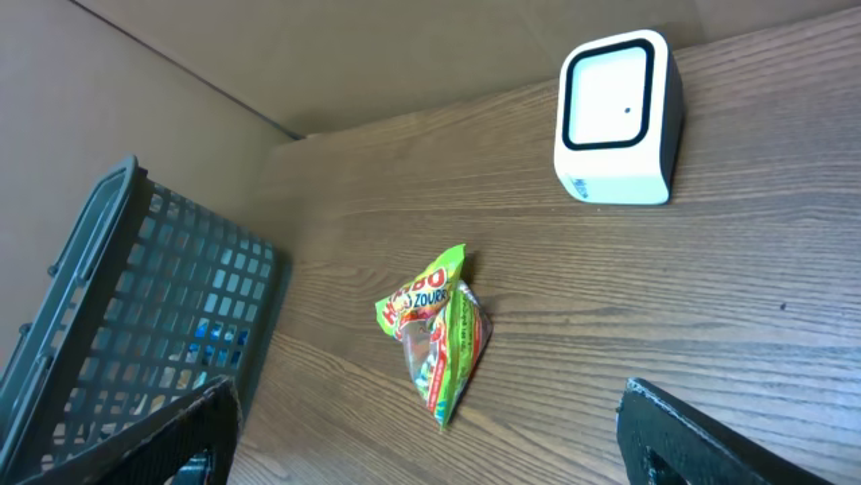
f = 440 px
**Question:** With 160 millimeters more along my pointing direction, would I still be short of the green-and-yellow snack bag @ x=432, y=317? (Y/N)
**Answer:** Y

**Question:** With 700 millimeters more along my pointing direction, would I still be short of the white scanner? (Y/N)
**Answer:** N

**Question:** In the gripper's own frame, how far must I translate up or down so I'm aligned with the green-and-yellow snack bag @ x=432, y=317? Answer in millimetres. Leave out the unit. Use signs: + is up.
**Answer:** -179

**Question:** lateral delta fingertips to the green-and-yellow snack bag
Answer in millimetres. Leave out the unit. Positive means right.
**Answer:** +4

